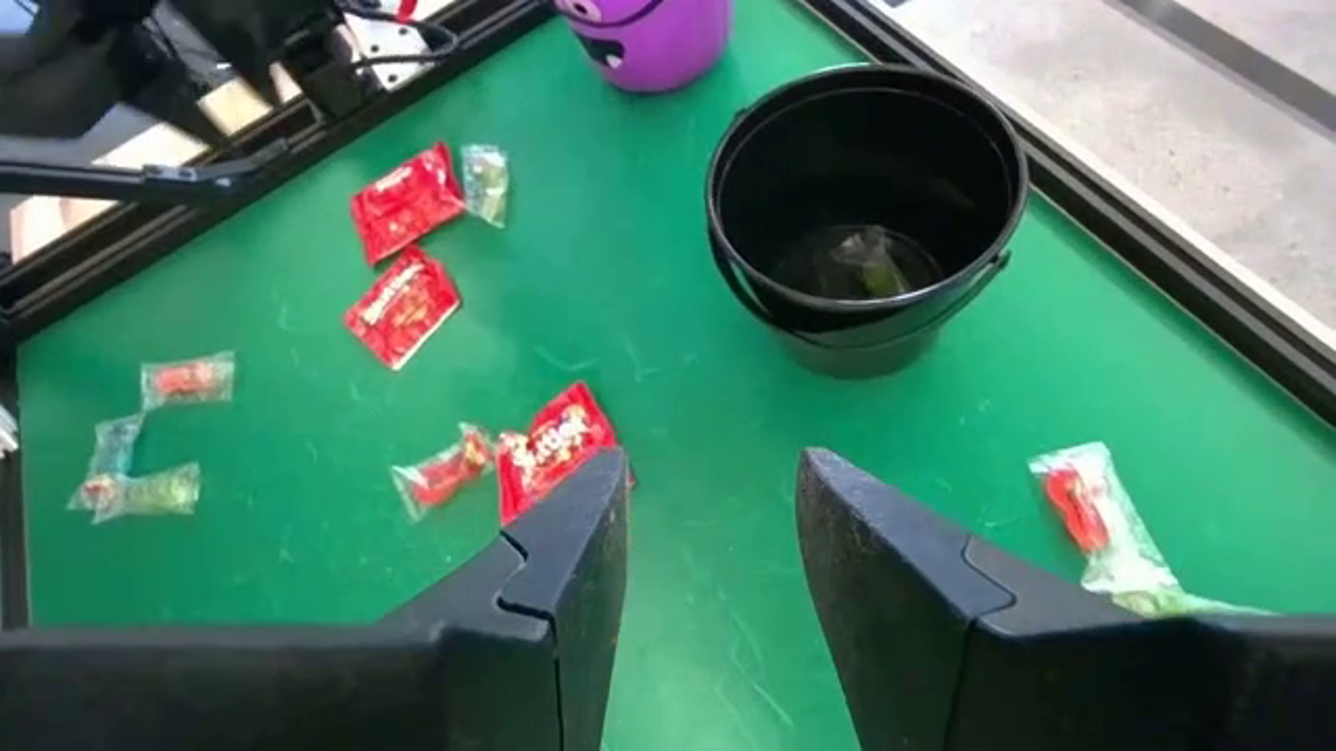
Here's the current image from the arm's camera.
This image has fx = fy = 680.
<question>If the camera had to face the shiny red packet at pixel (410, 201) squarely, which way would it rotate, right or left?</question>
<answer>Left.</answer>
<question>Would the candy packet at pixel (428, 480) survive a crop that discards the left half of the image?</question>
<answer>No.</answer>
